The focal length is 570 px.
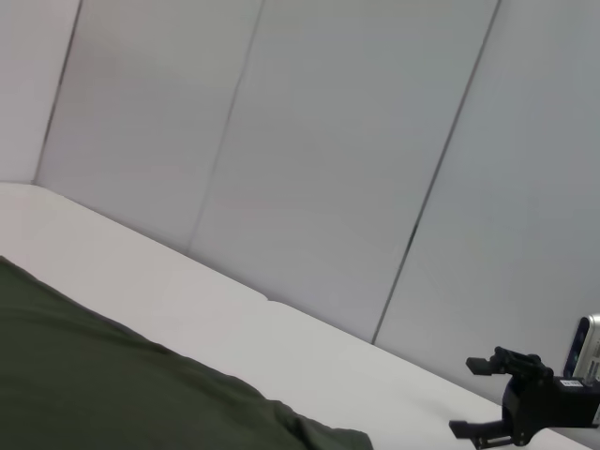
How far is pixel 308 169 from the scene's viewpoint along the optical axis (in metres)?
0.935

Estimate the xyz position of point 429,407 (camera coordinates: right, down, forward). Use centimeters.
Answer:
(17.2, 22.7, 72.9)

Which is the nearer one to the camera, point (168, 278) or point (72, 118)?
point (168, 278)

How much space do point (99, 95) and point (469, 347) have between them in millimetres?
784

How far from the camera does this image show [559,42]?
2.570 ft

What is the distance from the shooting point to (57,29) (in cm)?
104.6

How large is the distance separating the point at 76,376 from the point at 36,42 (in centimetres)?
73.1

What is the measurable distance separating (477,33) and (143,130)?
1.935 ft

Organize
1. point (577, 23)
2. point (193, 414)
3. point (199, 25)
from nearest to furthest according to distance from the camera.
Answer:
point (193, 414) < point (577, 23) < point (199, 25)

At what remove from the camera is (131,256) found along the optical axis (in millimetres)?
923

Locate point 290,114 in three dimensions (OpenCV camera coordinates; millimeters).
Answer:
(-6, -187, 939)

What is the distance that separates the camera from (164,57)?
1017mm

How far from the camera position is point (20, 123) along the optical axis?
1.061 metres

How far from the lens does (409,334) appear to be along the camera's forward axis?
0.887 meters

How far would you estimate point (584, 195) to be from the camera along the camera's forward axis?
781 millimetres

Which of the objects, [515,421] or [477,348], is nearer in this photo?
[515,421]

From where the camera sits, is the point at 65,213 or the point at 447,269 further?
the point at 65,213

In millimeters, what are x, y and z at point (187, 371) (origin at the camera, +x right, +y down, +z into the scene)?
(-108, 145, 579)

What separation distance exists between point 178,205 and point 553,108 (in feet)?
2.062

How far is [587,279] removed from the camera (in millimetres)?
784

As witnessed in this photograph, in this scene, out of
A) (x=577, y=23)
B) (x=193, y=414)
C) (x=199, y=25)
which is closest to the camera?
(x=193, y=414)

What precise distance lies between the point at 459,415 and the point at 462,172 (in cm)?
34.1

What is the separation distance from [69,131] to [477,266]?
785 mm
